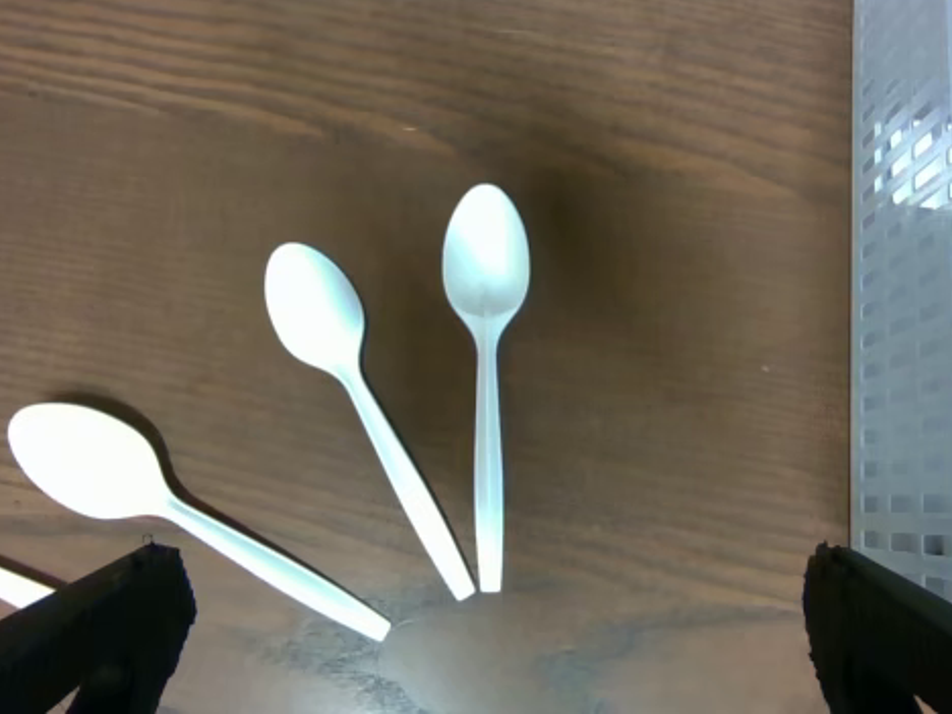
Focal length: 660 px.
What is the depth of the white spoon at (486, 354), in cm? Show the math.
Physical span ≈ 16.9 cm
Edge pixels: (486, 186), (486, 590)
Apparent span = 590 - 186 = 404 px
Distance = focal length × physical span / apparent span = 660 × 16.9 / 404 = 27.6 cm
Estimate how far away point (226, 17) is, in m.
0.317
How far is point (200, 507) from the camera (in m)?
0.266
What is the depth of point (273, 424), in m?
0.274
